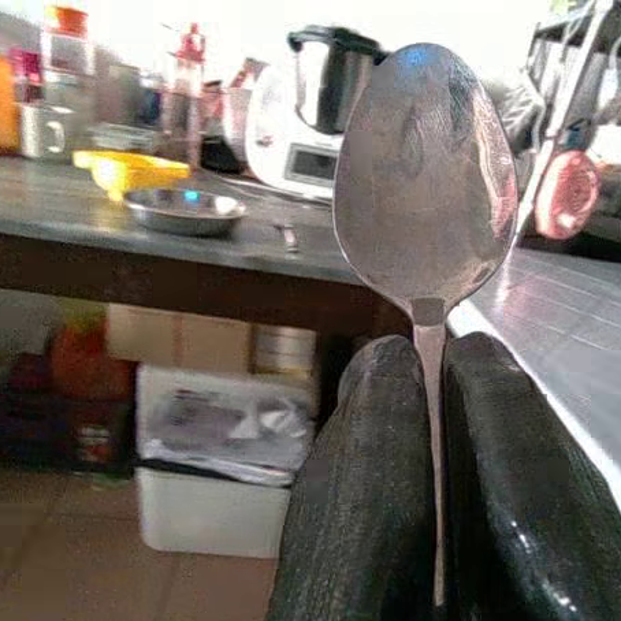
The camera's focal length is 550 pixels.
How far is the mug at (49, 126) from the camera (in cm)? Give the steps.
Physical size ≈ 8.6 cm
Endpoints: (49, 106), (49, 159)
Apparent size = 159 - 106 = 53 px
Depth = focal length × physical size / apparent size = 550 × 8.6 / 53 = 89.2 cm
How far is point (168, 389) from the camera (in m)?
1.192
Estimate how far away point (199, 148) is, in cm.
113.1
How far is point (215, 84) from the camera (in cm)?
116.6
